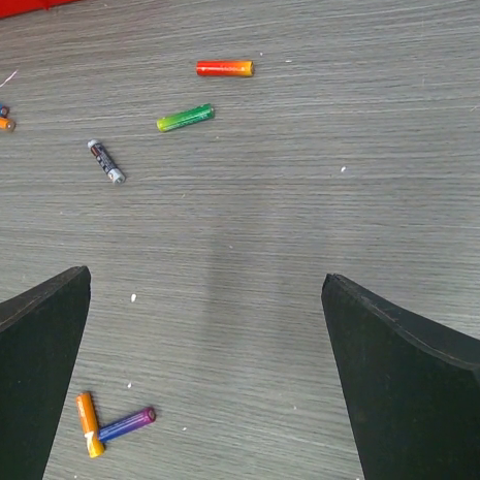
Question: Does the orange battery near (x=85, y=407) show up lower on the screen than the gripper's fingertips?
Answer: Yes

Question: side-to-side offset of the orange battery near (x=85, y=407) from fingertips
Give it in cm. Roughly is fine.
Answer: Left by 9cm

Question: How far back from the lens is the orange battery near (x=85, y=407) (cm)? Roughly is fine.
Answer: 29cm

